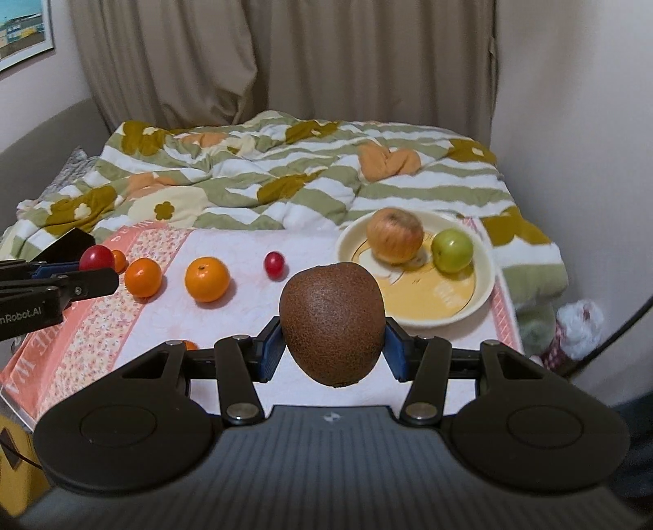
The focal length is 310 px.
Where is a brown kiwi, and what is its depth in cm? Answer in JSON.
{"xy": [332, 312], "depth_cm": 11.7}
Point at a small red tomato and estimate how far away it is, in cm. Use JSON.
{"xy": [98, 256], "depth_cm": 16.2}
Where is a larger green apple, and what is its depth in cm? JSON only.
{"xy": [452, 247], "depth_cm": 34.9}
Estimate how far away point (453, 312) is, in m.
0.325
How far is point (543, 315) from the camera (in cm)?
55.4
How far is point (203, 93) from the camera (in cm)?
127.7
